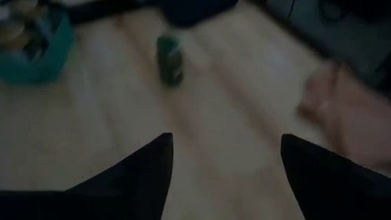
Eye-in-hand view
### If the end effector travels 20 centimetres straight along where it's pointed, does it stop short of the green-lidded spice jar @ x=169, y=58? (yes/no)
yes

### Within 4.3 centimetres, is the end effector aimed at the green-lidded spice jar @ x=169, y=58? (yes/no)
no

